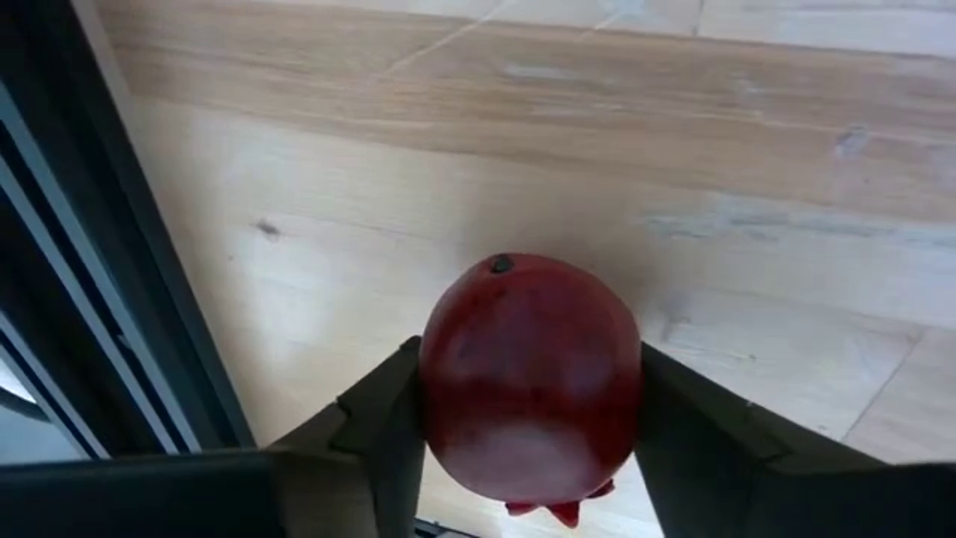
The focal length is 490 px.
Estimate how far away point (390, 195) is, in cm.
10.4
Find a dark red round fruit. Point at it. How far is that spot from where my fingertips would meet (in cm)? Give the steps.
Where the fingertips would meet: pixel (526, 358), depth ≈ 11.0 cm
Dark red round fruit: pixel (532, 372), depth ≈ 8.4 cm
Forward = object depth - fingertip depth = 8.4 - 11.0 = -2.6 cm
Right of the fingertips ≈ -0.1 cm
Down from the fingertips ≈ -0.2 cm
Total distance = √(forward² + right² + down²) = √((-2.6)² + (-0.1)² + (-0.2)²) = 2.6 cm
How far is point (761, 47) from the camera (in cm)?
7.0
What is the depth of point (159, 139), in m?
0.114
